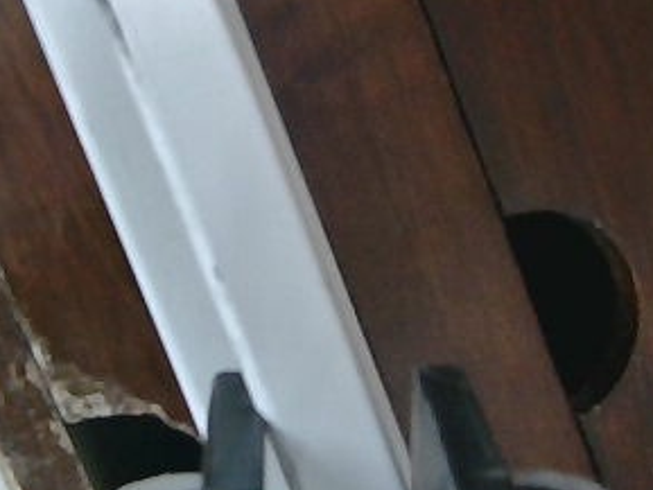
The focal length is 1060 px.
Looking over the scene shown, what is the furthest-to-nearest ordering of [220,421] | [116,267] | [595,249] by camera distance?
[595,249], [116,267], [220,421]

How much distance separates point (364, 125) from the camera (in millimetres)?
179

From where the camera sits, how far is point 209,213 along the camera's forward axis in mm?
141

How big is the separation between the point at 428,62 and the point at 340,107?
1.7 centimetres

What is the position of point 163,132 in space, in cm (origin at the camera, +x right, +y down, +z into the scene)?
(-2.2, -1.5, 13.9)

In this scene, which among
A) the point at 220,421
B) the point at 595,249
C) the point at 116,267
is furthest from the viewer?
the point at 595,249

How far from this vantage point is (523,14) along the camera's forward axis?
18.3 cm

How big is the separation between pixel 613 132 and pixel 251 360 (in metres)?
0.085

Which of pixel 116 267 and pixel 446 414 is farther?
pixel 116 267

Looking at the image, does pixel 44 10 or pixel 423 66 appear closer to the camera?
pixel 44 10

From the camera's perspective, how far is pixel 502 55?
0.183 meters

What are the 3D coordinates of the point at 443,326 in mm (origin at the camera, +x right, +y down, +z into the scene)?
(20, 14, 187)

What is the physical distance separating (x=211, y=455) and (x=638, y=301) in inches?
3.87

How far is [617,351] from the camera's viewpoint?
0.645 ft

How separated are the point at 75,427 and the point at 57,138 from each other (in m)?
0.047

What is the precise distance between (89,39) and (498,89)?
72mm

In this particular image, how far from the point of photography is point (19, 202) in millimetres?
166

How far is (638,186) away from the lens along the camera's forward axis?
0.632 ft

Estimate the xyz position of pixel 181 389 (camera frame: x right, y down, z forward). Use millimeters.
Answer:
(-23, 22, 166)

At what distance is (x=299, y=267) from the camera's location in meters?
0.143

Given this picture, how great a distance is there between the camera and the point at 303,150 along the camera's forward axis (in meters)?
0.177

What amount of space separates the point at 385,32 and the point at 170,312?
0.195 ft

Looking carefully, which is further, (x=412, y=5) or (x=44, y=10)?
(x=412, y=5)
